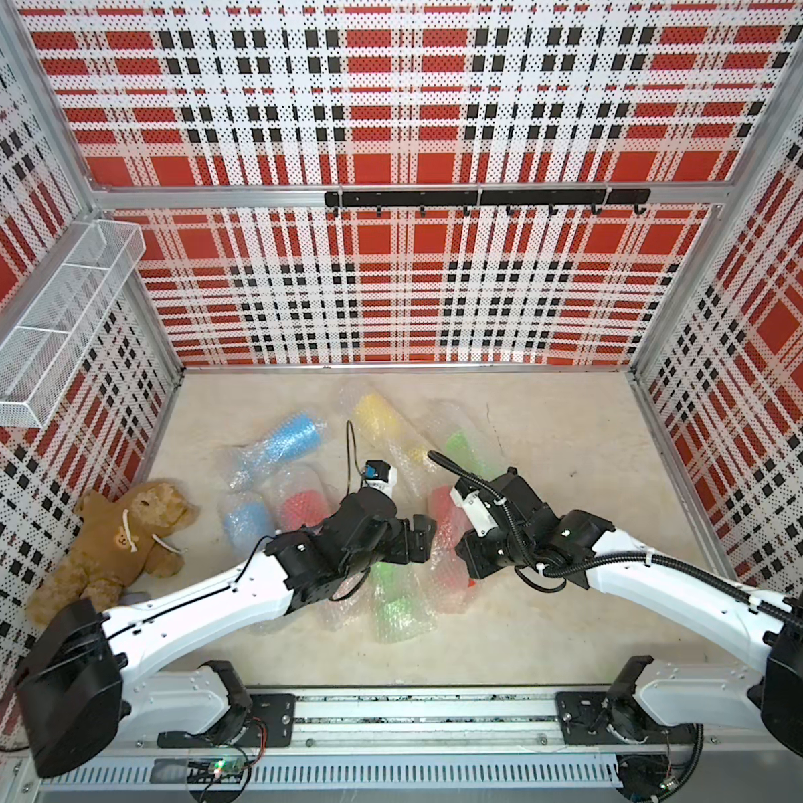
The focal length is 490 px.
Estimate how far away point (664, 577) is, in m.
0.504
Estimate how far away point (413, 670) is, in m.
0.804
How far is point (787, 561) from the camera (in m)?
0.826
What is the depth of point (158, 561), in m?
0.885
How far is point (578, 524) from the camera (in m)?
0.599
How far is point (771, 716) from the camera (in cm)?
44.7
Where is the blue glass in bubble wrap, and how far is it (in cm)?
(298, 432), 101.0 cm
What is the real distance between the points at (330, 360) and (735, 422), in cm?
90.5
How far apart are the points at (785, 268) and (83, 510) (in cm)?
126.8
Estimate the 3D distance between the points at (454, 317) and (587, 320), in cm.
32.4
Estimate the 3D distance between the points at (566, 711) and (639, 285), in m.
0.870
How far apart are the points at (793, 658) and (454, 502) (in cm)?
44.1
